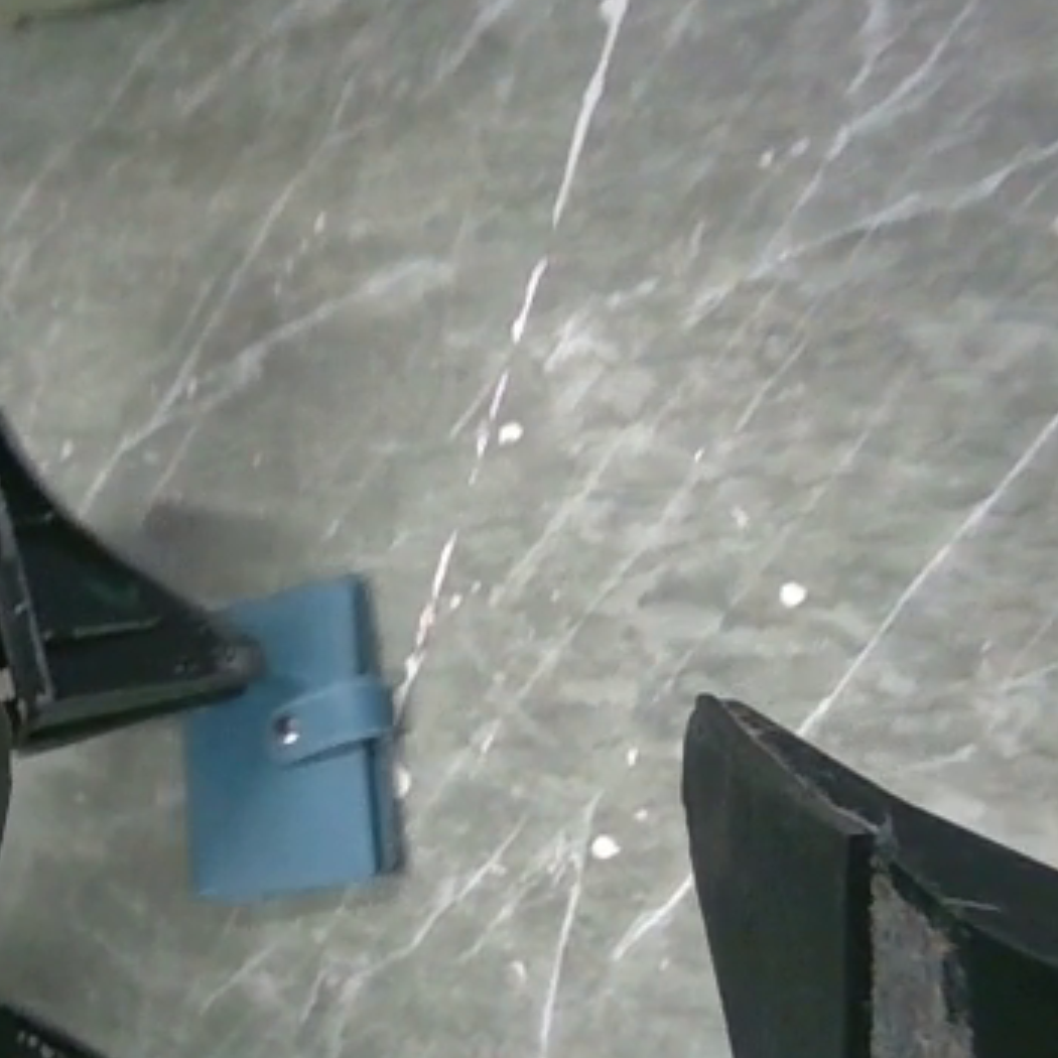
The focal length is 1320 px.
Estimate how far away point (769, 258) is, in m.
0.418
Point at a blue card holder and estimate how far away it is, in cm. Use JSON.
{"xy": [285, 748], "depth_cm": 44.6}
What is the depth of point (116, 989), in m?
0.478
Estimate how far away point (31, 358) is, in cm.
57.7
